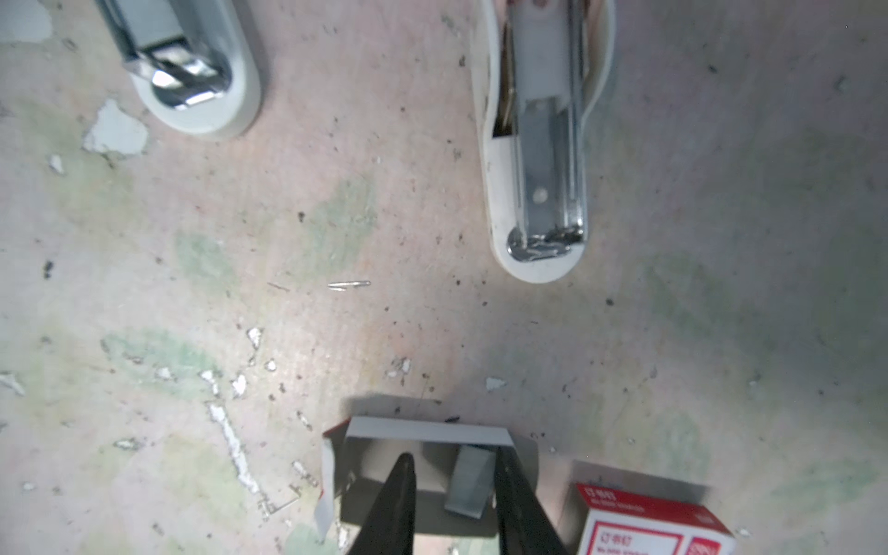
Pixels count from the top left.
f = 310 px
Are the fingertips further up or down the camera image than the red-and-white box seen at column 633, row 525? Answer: Up
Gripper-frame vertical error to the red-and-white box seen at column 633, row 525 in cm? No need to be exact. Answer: 2 cm down
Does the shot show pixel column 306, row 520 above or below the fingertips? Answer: Below
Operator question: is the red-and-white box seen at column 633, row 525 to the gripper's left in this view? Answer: Nope
